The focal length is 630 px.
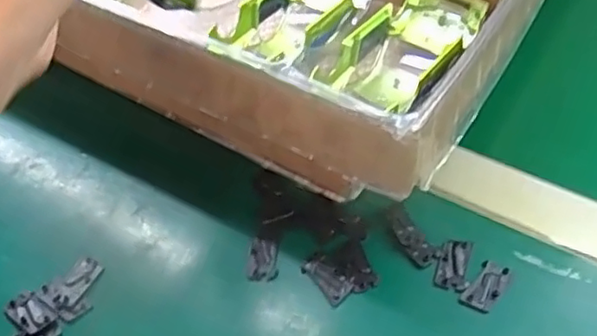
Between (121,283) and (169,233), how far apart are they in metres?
0.043

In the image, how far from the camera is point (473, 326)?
0.351 m

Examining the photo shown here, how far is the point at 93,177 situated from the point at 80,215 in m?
0.033

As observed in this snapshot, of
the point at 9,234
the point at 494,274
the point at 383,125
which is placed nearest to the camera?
the point at 383,125

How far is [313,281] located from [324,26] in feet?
0.505

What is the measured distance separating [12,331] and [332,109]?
221 mm

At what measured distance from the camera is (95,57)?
1.370 feet

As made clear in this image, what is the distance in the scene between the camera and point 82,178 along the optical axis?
0.434m

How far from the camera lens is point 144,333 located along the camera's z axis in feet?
1.174

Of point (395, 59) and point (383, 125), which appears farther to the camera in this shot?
point (395, 59)

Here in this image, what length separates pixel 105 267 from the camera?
1.264ft

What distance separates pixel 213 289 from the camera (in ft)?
1.221

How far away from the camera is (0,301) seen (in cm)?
37.1

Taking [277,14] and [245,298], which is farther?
[277,14]

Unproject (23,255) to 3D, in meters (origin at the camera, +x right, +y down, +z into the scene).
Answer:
(-0.173, 0.055, 0.396)

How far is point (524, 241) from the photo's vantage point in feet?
1.260

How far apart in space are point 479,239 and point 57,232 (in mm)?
265

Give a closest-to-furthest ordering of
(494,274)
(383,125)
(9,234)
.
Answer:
(383,125)
(494,274)
(9,234)

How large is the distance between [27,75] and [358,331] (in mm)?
214

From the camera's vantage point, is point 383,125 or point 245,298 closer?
point 383,125

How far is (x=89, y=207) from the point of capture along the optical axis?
1.366 feet

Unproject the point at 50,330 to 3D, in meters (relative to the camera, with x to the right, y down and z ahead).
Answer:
(-0.141, 0.092, 0.359)

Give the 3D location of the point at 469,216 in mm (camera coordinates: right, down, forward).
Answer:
(106, 30, 396)
